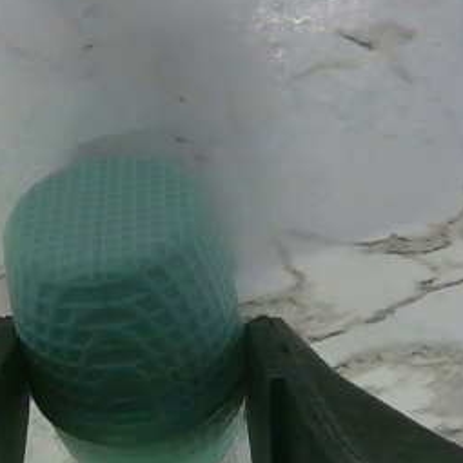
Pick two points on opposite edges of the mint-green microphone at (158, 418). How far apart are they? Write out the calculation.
Actual size: about 3.3 cm
Edges: (62, 437), (240, 402)
Apparent size = sqrt((240 - 62)^2 + (437 - 402)^2) = 181 px
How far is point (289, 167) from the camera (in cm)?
15.2
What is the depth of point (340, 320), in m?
0.178
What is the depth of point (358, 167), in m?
0.153
